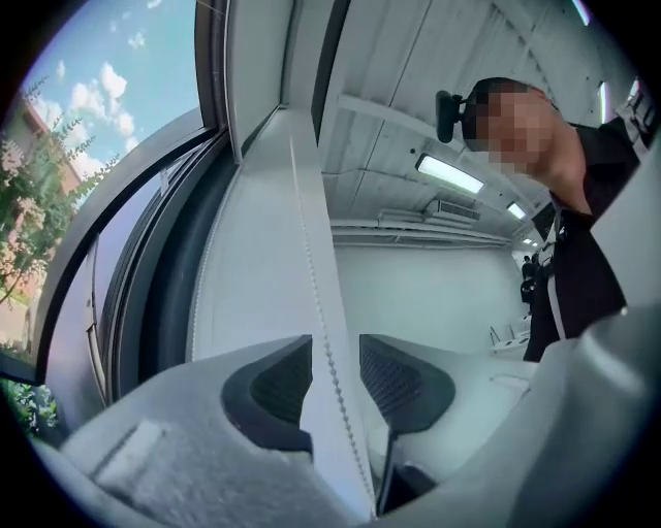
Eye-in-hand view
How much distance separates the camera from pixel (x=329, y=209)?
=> 201.9 centimeters
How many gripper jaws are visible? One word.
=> Two
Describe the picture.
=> A gripper's two dark-tipped jaws are near a beaded chain by a window, with a person in dark clothing leaning in on the right inside a white room.
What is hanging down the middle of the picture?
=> It is a beaded chain, like the pull cord of a window blind.
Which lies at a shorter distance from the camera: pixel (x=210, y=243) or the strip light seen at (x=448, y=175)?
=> pixel (x=210, y=243)
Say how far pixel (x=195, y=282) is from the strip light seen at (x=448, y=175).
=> 206.1 centimeters
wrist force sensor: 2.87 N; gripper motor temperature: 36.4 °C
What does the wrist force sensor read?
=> 2.87 N
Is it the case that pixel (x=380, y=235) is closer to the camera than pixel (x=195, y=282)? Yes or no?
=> no
